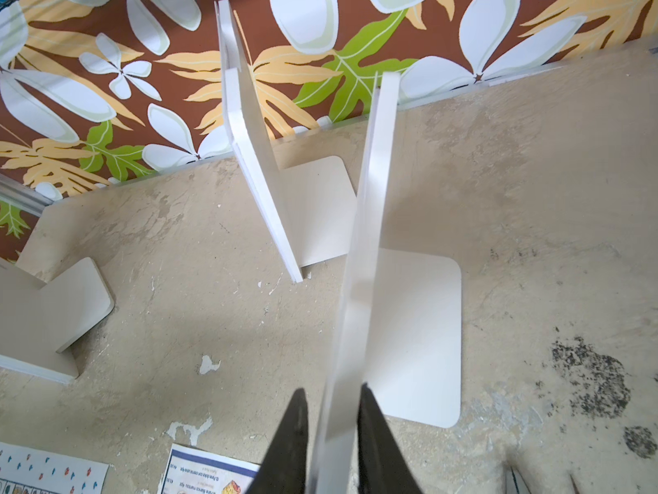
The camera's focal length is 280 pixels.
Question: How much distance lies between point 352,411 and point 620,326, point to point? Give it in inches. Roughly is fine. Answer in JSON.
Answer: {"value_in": 11}

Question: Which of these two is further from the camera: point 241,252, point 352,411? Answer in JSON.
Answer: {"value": "point 241,252"}

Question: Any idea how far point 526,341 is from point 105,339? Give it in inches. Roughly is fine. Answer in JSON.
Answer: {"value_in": 22}

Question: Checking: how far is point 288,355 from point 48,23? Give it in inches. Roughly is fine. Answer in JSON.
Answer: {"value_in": 19}

